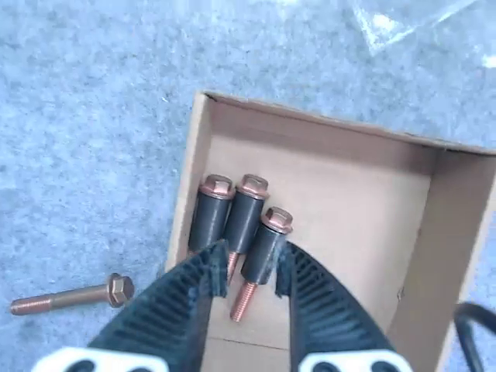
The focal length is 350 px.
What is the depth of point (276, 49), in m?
0.200
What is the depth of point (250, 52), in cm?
20.0
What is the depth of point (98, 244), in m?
0.217
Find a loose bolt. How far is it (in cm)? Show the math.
Position in the image: (70, 296)
Opposite edges: (27, 314), (134, 285)
Apparent size = sqrt((134 - 27)^2 + (314 - 285)^2) = 111 px
Physical size ≈ 6.8 cm
Distance from the camera = focal length * physical size / apparent size = 350 * 6.8 / 111 = 21.4 cm
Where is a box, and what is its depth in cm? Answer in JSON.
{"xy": [341, 194], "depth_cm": 21.7}
